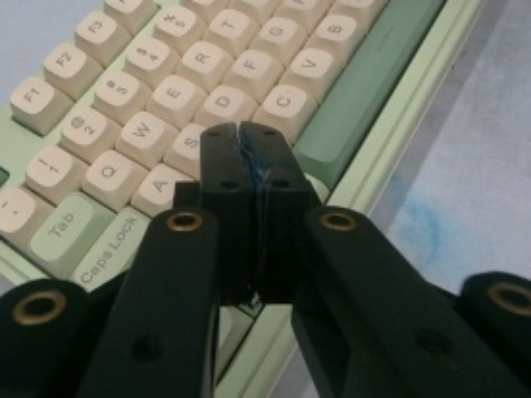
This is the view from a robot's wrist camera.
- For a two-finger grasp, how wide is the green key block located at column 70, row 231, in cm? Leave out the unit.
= 1.7
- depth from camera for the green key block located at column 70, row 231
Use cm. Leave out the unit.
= 13.3
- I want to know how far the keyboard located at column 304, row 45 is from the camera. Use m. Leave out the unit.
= 0.161
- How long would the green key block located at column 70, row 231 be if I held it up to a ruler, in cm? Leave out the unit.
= 2.5
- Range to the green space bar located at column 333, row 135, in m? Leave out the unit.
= 0.136
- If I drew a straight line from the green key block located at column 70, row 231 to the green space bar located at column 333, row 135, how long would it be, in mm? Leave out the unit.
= 90
